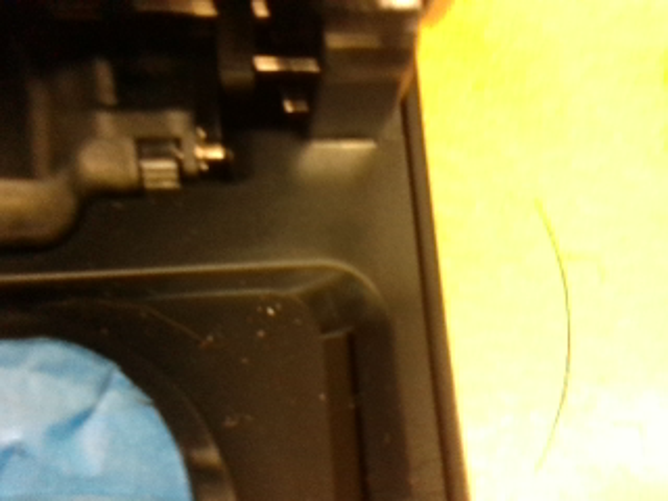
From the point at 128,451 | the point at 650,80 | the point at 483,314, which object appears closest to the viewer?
the point at 128,451

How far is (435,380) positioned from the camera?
87mm

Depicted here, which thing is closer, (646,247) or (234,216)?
(234,216)

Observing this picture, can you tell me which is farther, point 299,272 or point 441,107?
point 441,107

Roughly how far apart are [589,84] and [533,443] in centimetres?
23.1

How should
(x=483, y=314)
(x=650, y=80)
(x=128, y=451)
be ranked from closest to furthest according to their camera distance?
(x=128, y=451) < (x=483, y=314) < (x=650, y=80)

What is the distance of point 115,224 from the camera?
0.279 feet

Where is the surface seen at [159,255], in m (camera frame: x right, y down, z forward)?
(-0.025, 0.001, 0.085)

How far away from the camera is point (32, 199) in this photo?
80mm

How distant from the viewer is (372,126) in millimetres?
89

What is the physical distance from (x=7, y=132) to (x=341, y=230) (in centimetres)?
4.4

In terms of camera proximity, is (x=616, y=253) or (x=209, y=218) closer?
(x=209, y=218)

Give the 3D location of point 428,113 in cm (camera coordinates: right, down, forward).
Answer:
(5.2, -8.5, 39.7)

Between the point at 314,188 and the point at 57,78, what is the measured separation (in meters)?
0.035

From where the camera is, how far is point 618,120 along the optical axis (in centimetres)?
41.8

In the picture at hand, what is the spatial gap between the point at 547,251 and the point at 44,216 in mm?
348

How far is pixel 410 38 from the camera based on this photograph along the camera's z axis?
0.072 meters

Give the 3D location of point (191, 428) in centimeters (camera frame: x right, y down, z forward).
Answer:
(-2.0, 2.3, 8.2)

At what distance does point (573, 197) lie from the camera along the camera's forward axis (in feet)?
1.314

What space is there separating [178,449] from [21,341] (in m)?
0.023

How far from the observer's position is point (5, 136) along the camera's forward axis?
78 mm

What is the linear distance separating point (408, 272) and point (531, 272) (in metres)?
0.313

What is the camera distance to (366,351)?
90 mm
